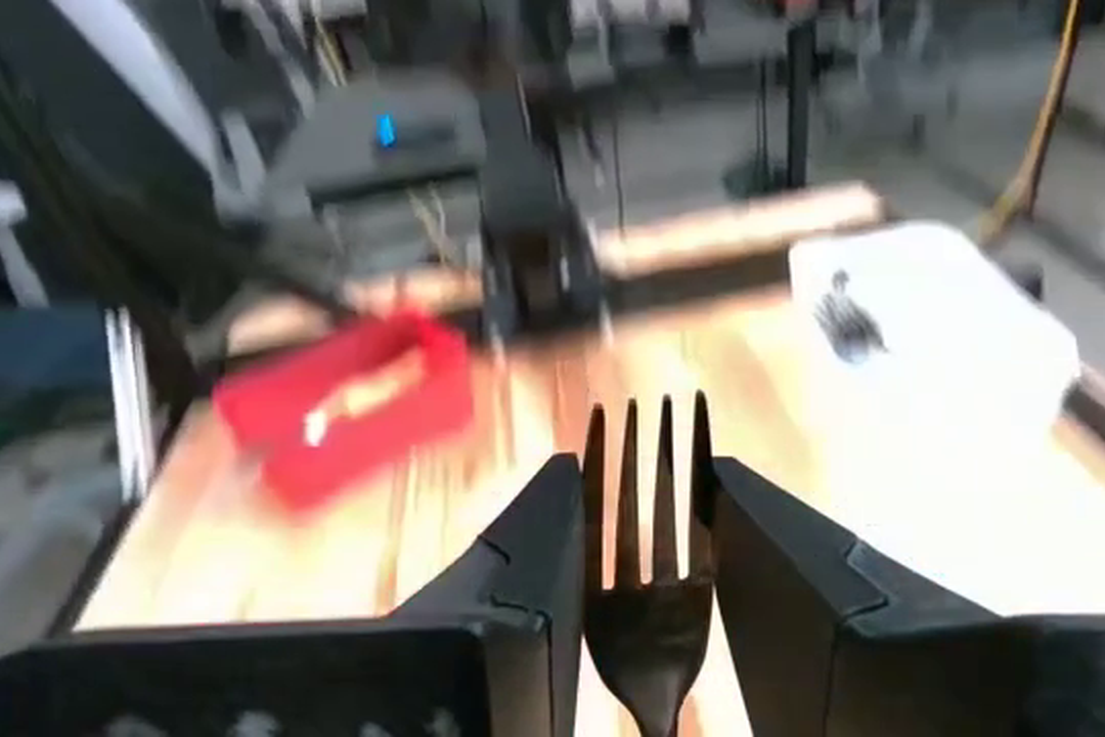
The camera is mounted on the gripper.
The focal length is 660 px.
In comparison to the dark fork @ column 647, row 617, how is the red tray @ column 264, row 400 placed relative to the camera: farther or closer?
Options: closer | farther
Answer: farther
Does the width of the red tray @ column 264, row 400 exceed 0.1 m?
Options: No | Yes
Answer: Yes
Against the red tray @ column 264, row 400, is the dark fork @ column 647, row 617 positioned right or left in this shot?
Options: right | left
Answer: right
